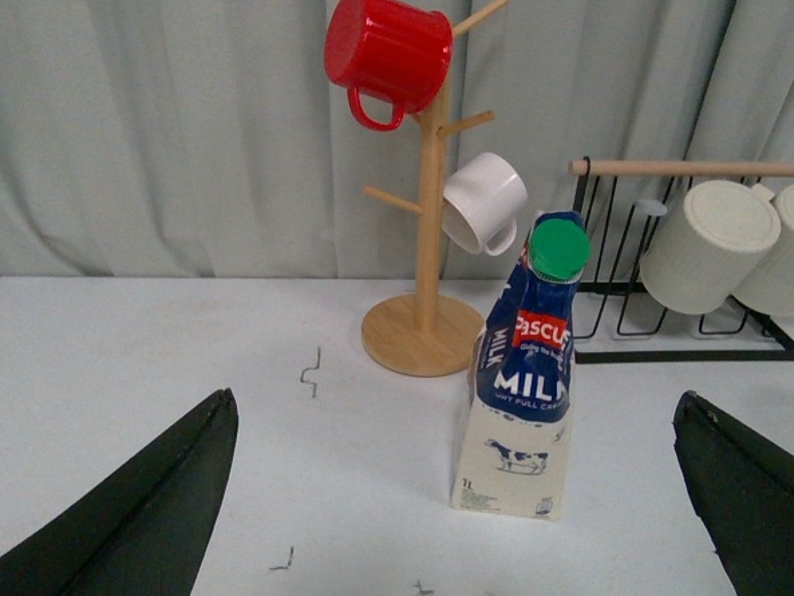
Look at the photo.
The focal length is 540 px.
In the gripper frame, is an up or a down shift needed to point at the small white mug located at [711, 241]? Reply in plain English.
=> For pointing at the small white mug located at [711, 241], the required vertical shift in the gripper's own frame is down.
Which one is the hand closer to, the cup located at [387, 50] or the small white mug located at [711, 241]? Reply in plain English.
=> The jaws are nearer to one of the cup located at [387, 50] and the small white mug located at [711, 241], namely the cup.
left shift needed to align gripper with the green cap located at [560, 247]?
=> No
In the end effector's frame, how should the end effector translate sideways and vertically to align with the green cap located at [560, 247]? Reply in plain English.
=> The in-plane displacement from the gripper axis to the green cap located at [560, 247] amounts to 73 mm right and 49 mm down.
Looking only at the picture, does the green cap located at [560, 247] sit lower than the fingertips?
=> No.
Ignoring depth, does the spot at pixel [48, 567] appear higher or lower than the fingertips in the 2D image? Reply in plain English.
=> In the 2D image, the spot at pixel [48, 567] appears lower than the fingertips.
